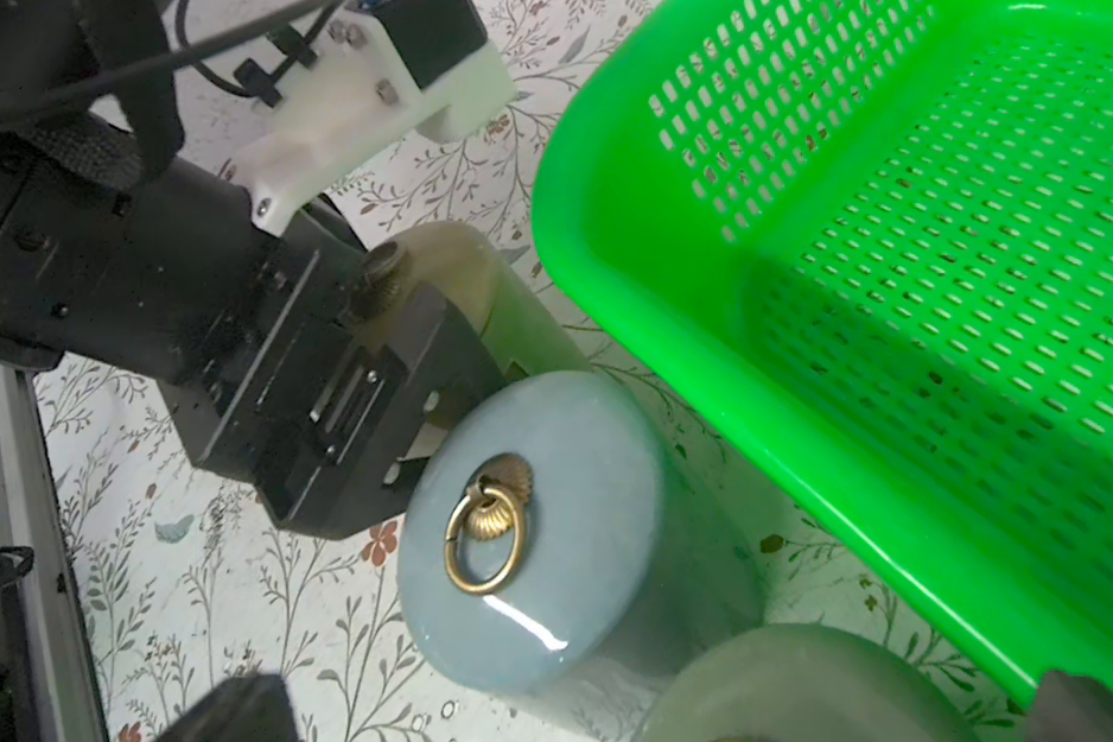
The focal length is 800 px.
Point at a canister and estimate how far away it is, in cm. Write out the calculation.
Pixel: (577, 571)
Edge pixels: (441, 672), (676, 461)
Size in pixels = sqrt((676 - 441)^2 + (672 - 461)^2) = 316 px
Real size ≈ 7.5 cm
Depth = focal length * real size / size in pixels = 800 * 7.5 / 316 = 19.0 cm
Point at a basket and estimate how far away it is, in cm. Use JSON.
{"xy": [894, 195], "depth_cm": 32.6}
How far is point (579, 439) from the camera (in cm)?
21.0
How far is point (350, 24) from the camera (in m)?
0.226
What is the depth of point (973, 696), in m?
0.223
